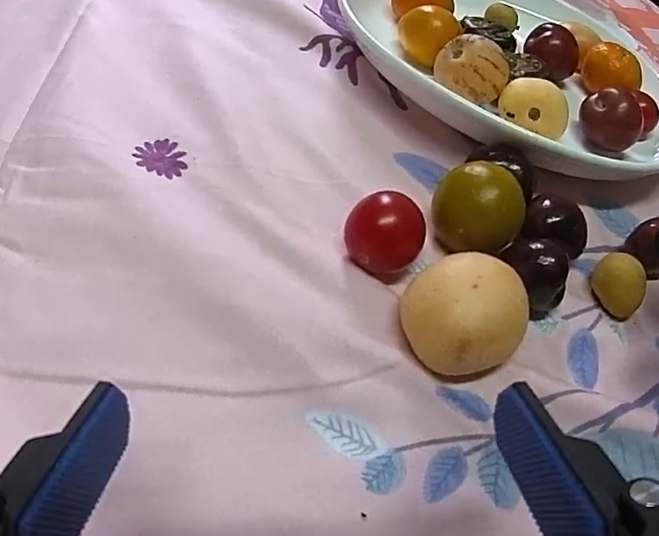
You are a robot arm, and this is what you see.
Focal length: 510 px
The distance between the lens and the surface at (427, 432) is 6.4 inches.
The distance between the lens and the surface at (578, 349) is 7.5 inches.
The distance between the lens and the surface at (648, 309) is 8.4 inches.
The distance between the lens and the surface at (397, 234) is 7.3 inches.
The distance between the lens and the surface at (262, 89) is 10.3 inches.
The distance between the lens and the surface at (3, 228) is 7.0 inches.
